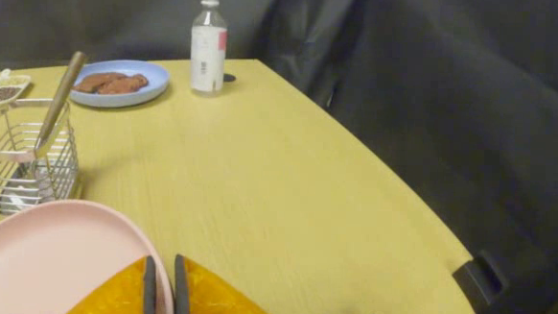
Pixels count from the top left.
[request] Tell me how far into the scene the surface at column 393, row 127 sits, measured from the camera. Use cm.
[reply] 88.9 cm
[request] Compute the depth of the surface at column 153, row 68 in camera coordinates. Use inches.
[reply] 22.2 in
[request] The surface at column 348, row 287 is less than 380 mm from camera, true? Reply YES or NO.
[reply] YES
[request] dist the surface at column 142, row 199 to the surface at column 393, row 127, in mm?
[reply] 778 mm
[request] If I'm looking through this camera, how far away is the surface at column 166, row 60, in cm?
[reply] 76.8 cm
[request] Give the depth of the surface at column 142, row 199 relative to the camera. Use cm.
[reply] 29.9 cm
